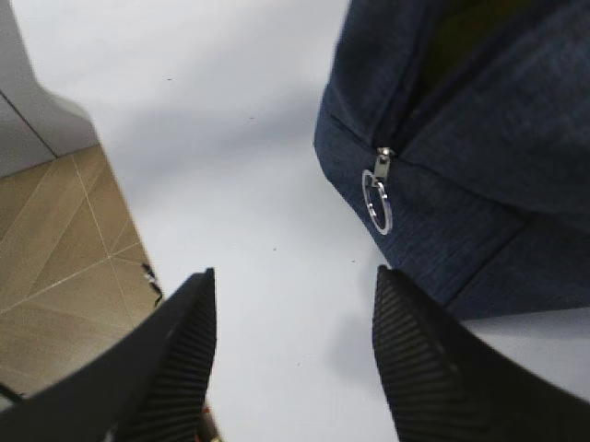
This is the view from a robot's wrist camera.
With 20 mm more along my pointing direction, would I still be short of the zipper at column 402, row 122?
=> Yes.
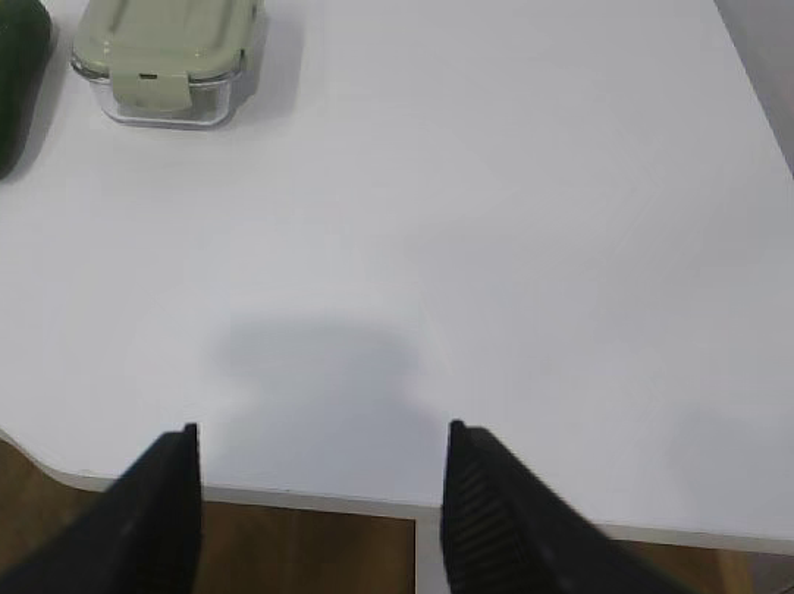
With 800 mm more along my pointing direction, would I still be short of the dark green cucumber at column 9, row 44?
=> No.
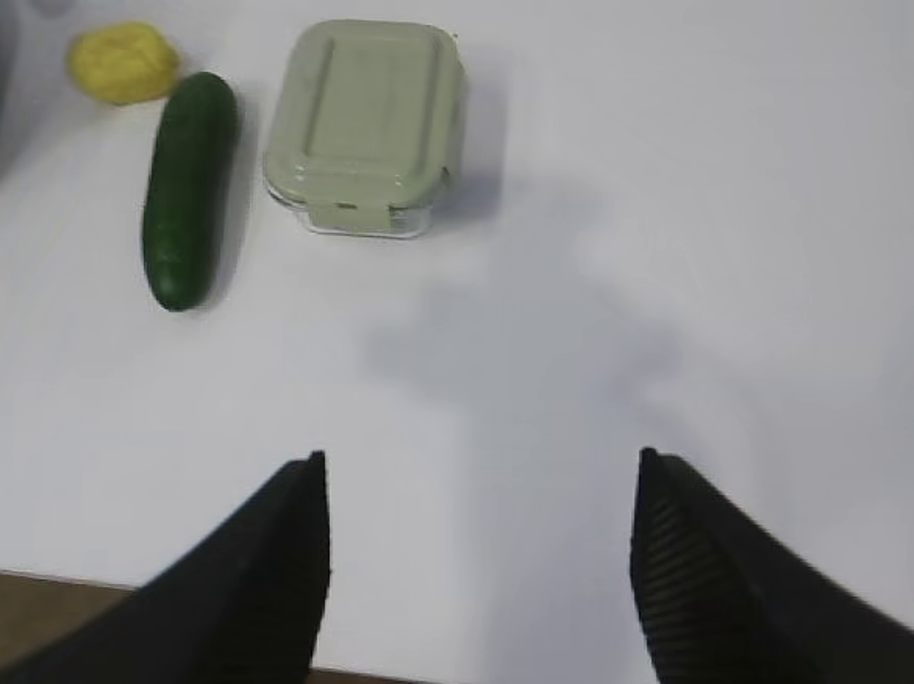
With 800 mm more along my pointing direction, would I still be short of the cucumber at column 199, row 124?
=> No.
